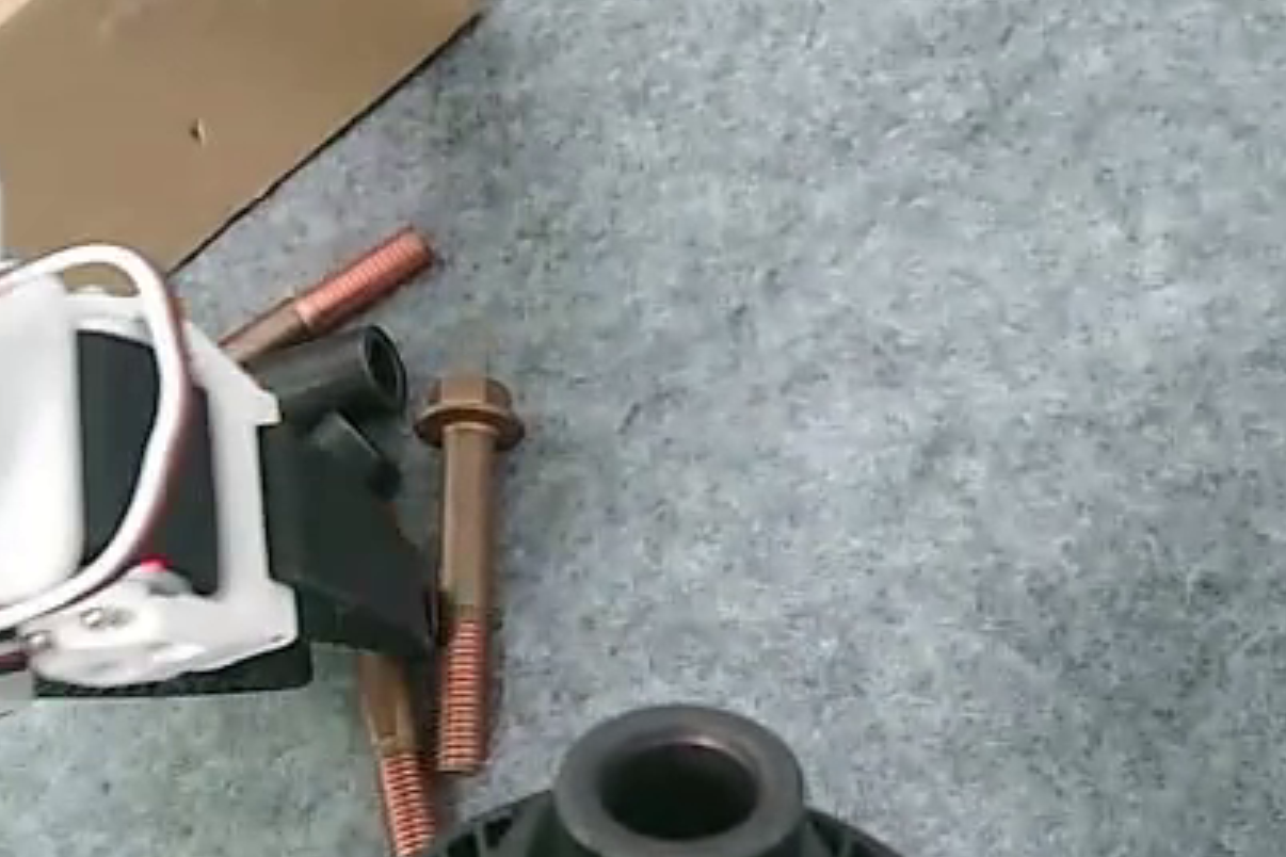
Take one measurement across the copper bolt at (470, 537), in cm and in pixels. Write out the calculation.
True size ≈ 7.4 cm
Edges: (470, 375), (470, 772)
Size in pixels = 772 − 375 = 397 px
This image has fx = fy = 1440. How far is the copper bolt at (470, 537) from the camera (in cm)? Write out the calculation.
Depth = focal length × true size ÷ size in pixels = 1440 × 7.4 ÷ 397 = 26.8 cm
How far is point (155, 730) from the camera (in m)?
0.282
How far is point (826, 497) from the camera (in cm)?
25.7
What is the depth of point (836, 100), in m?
0.289
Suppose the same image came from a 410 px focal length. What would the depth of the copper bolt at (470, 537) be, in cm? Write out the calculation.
Depth = focal length × true size ÷ size in pixels = 410 × 7.4 ÷ 397 = 7.6 cm
